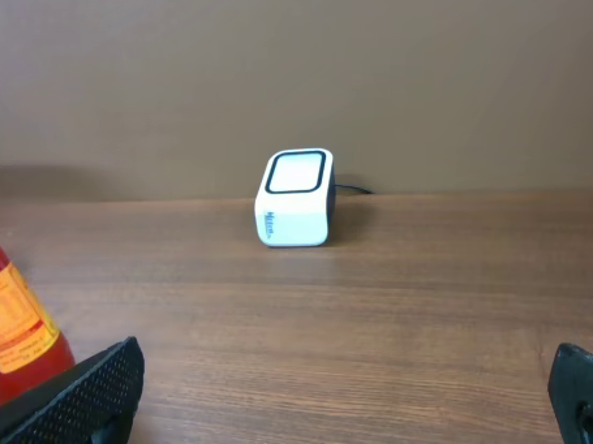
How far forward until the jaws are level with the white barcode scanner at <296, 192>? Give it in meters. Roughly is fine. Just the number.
0.41
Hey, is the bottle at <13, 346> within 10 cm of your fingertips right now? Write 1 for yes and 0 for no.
0
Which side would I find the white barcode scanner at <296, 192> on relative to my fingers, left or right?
left
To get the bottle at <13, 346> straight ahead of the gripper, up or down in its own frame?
down
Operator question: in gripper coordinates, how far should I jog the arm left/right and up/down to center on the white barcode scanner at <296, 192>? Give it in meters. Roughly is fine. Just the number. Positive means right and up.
[-0.06, -0.13]
